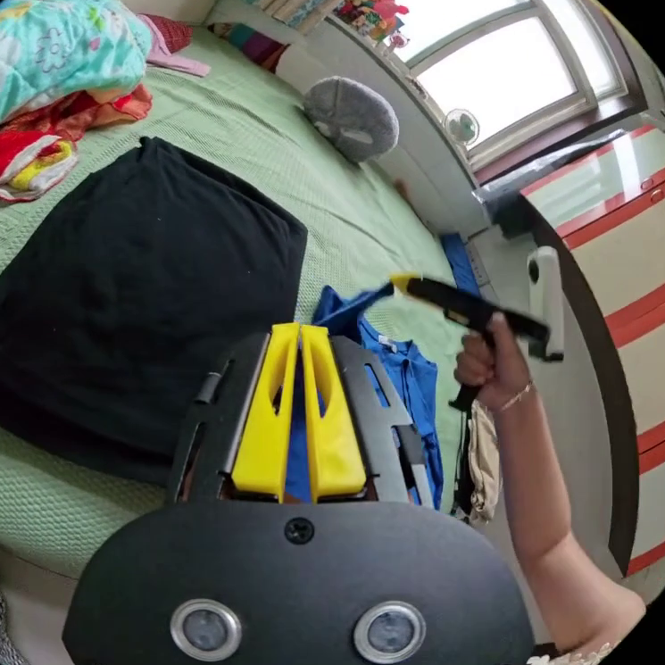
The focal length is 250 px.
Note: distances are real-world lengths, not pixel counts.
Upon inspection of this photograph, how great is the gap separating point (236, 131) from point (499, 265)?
206.7 cm

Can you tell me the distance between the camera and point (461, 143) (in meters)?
1.421

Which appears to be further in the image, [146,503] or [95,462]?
[146,503]

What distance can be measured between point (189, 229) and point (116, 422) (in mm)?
230

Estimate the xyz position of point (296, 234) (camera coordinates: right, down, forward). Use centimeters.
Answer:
(-6.3, -18.0, 43.4)

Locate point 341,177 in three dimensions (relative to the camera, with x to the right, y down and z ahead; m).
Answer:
(0.047, -0.609, 0.882)

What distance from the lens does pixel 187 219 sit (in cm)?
25.9

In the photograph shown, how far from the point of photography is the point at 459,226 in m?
1.926

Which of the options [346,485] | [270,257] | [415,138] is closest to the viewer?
[346,485]

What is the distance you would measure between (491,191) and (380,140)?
93.1cm

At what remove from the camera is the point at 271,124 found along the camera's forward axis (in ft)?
2.092

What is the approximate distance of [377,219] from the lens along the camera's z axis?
3.175 ft

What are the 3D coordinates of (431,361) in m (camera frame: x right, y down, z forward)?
(0.294, 0.085, 0.711)

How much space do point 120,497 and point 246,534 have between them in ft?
0.835

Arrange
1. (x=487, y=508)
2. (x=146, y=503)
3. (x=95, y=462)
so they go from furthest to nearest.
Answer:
(x=487, y=508), (x=146, y=503), (x=95, y=462)

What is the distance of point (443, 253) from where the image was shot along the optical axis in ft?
5.730

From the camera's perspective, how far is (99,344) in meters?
0.155

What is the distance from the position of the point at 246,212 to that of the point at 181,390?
0.277 metres

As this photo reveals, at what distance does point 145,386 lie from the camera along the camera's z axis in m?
0.184

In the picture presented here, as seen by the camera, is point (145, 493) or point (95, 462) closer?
point (95, 462)

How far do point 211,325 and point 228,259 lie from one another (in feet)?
0.314

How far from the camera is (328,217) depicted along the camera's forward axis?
2.065 feet
